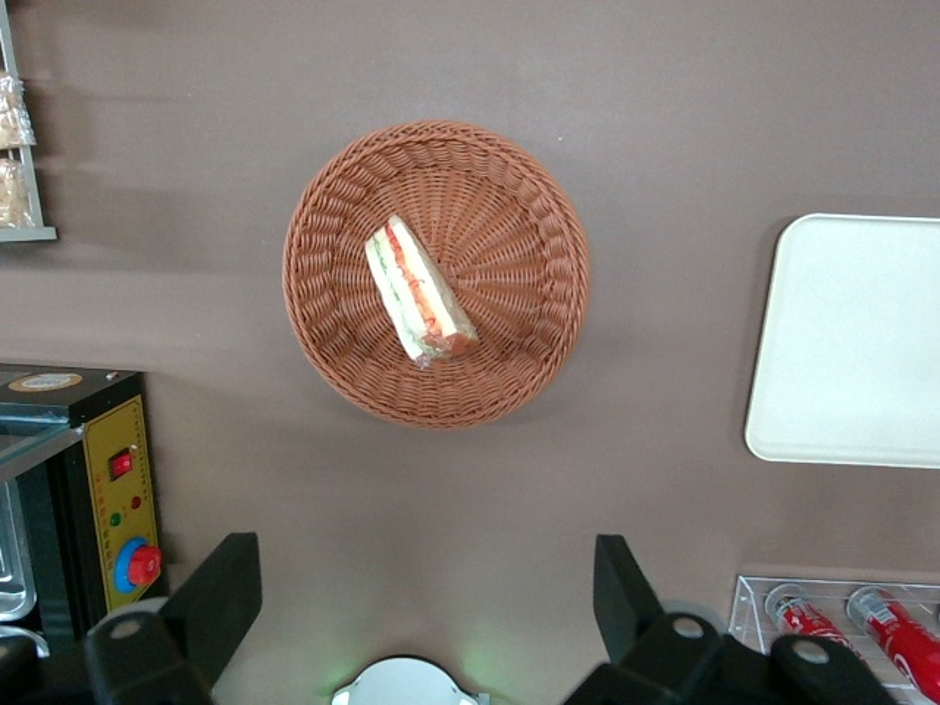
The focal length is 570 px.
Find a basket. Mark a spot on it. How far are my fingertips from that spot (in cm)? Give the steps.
Where the fingertips would meet: at (431, 542), depth ~ 16.3 cm
Basket: at (523, 222), depth ~ 56.2 cm
Forward = object depth - fingertip depth = 56.2 - 16.3 = 39.9 cm
Right of the fingertips ~ 6.1 cm
Down from the fingertips ~ -18.8 cm
Distance = sqrt(forward**2 + right**2 + down**2) = sqrt(39.9**2 + 6.1**2 + (-18.8)**2) = 44.5 cm
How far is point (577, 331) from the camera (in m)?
0.54
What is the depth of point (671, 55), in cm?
53.1
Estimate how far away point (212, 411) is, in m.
0.64
